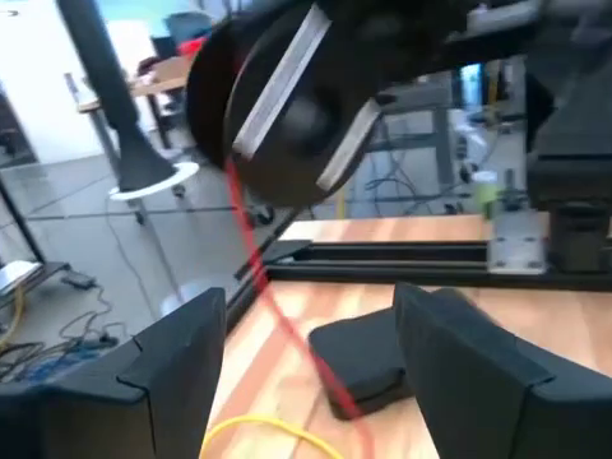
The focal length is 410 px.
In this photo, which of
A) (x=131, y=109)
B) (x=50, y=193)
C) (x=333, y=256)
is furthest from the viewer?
(x=50, y=193)

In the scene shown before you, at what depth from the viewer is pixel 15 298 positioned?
224.3cm

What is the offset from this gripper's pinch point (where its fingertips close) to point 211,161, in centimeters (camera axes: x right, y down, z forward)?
(-3.8, -4.6, 4.4)

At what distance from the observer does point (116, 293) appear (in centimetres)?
224.7

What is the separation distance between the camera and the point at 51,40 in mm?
4429

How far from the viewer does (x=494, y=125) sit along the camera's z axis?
307.3 centimetres

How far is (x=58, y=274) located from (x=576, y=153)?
2.795 meters

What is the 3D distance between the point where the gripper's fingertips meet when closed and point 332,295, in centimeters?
41.2

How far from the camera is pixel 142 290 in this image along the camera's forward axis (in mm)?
2217

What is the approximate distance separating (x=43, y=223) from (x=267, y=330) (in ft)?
13.440

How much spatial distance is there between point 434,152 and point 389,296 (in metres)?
1.737

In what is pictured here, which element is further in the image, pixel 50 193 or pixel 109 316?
pixel 50 193

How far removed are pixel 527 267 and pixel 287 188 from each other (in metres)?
0.391

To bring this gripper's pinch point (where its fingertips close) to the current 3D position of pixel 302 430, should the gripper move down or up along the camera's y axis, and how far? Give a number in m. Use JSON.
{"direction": "down", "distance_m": 0.150}

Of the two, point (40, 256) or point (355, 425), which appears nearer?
point (355, 425)

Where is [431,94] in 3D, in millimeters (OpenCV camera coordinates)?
(547, -590, 1857)

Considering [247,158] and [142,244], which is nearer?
[247,158]

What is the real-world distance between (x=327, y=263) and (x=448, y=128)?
62.43 inches

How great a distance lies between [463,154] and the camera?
2.255m

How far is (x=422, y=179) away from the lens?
2155 mm

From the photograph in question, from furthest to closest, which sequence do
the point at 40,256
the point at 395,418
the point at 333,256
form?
the point at 40,256 > the point at 333,256 > the point at 395,418

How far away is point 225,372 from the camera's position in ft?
1.411

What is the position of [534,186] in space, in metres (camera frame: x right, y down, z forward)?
(0.213, -0.040, 0.401)

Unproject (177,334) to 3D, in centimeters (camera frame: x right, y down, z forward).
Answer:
(-2.3, 1.9, 7.2)

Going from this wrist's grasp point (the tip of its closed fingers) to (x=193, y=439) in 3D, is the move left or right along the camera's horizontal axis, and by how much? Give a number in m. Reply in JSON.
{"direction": "left", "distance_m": 0.023}

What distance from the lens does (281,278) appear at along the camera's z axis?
1.873ft

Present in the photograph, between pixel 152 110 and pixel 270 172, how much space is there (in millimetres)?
3669
